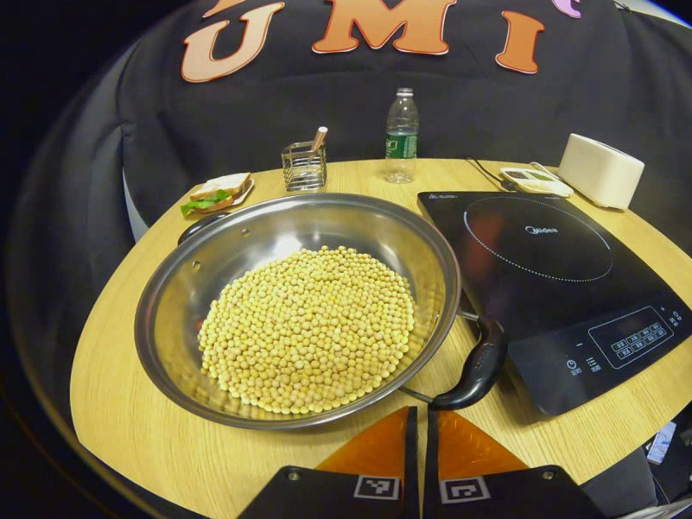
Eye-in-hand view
(1) Find the real distance, not the image one, between the spot at (316, 294) and the spot at (568, 370). No need to be exact. Spell it out.
Solution: twenty-two centimetres
(2) farther from camera: the spot at (568, 370) or the spot at (640, 244)?
Solution: the spot at (640, 244)
(3) Which is the far one, the spot at (233, 219) or the spot at (262, 406)?
Solution: the spot at (233, 219)
